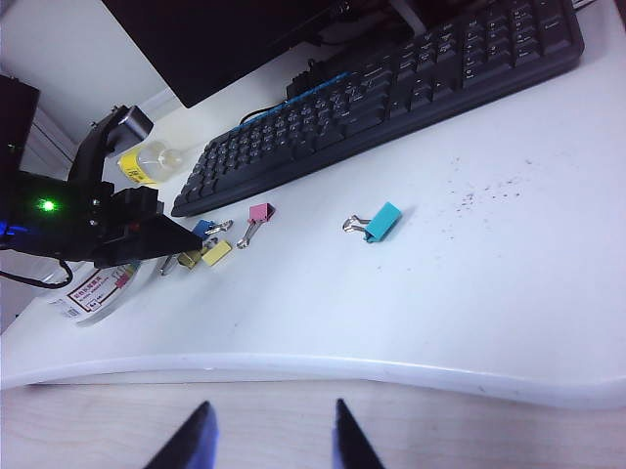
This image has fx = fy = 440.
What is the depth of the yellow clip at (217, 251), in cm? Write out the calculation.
True size ≈ 2.7 cm
Endpoints: (205, 262), (227, 243)
Apparent size = √((227 − 205)² + (262 − 243)²) = 29 px
Distance from the camera = focal length × true size ÷ apparent size = 440 × 2.7 ÷ 29 = 41.0 cm
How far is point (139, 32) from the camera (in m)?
0.559
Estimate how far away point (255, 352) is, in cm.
27.6
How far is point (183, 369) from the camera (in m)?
0.324
